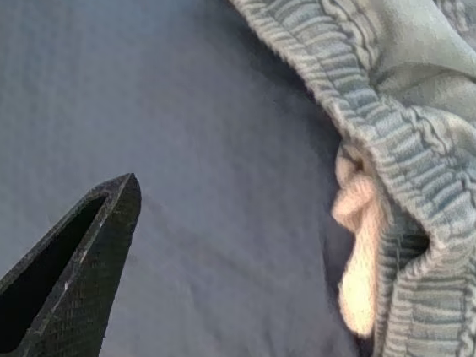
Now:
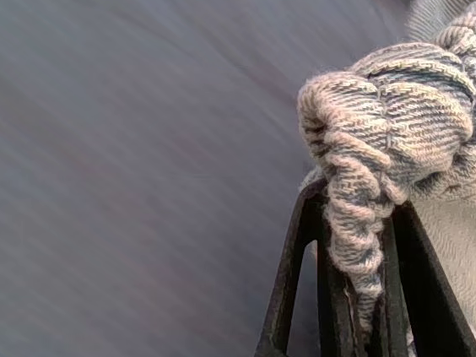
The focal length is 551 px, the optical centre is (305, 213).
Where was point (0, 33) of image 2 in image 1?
out of view
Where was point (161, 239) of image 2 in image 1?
out of view
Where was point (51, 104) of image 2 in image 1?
out of view
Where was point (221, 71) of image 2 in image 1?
out of view
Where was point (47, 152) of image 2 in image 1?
out of view
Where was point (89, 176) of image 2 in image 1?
out of view
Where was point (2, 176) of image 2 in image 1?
out of view
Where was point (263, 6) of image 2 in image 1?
out of view
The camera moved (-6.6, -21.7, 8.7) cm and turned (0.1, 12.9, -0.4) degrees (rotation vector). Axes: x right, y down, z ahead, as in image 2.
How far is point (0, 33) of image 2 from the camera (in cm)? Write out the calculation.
Match in image 1: out of view, so can't triangulate
Depth ≈ 20.3 cm
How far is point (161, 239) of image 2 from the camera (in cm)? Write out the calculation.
Match in image 1: out of view, so can't triangulate
Depth ≈ 20.8 cm
